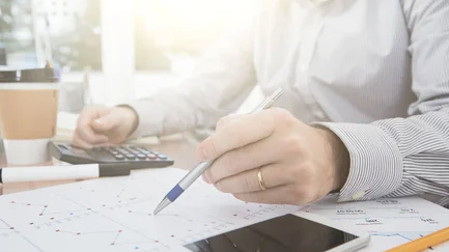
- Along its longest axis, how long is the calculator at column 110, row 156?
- 150 millimetres
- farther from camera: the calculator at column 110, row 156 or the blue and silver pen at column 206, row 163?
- The calculator
